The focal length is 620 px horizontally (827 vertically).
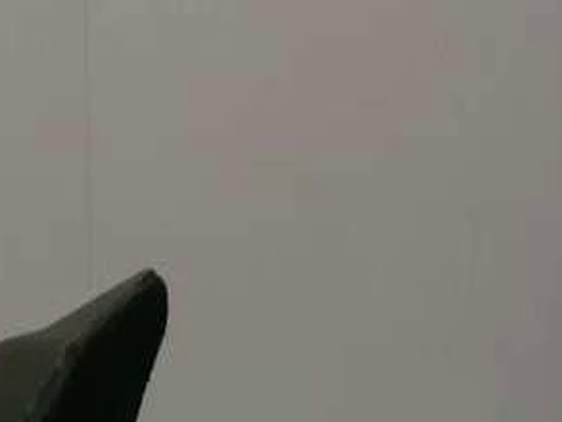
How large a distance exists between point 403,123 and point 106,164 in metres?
0.32

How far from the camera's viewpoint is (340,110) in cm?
63.2

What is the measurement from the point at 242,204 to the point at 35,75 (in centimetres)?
24.5

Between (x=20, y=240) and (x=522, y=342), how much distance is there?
548 mm

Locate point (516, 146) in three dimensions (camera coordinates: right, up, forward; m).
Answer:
(0.228, 0.047, 0.584)

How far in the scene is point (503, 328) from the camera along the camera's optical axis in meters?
0.59

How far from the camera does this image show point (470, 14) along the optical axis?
594 mm

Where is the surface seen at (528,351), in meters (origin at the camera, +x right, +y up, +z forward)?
(0.245, -0.104, 0.585)

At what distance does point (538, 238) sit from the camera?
580 mm

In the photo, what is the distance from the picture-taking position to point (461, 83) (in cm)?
59.8

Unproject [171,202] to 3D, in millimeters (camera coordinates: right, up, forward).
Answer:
(-113, 5, 689)

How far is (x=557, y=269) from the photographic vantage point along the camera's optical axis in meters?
0.57

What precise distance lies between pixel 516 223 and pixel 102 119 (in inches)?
17.19

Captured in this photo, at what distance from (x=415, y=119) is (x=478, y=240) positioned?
0.11 meters

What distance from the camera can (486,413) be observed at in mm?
599

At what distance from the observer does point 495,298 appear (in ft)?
1.95

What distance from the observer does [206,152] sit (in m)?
0.67

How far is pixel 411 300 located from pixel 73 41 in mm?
406
